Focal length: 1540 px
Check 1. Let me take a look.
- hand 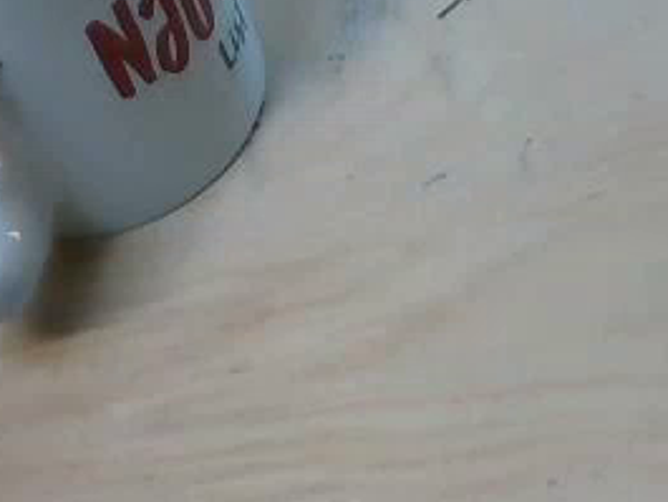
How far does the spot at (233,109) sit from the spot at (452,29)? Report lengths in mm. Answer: Approximately 57 mm.
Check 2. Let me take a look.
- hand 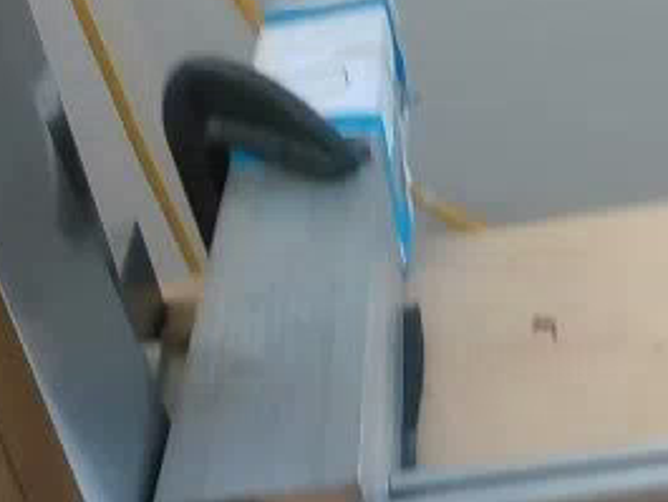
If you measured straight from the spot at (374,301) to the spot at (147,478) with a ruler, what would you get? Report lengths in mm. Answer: Approximately 138 mm.
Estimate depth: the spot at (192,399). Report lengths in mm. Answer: Approximately 596 mm.
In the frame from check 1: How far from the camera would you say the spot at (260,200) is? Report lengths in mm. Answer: Approximately 354 mm.
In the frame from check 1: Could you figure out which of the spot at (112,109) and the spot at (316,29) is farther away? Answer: The spot at (316,29).
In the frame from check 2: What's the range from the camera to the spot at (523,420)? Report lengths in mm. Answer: Approximately 664 mm.
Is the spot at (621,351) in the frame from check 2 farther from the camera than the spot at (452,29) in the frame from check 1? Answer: Yes.
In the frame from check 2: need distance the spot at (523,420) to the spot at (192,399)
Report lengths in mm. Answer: Approximately 154 mm.
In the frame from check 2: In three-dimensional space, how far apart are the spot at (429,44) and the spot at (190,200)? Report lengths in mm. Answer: Approximately 469 mm.
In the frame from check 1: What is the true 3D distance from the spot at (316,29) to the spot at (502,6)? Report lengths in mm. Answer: Approximately 46 mm.
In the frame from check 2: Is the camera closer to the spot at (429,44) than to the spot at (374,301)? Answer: No.
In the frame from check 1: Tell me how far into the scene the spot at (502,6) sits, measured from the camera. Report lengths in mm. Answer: Approximately 369 mm.
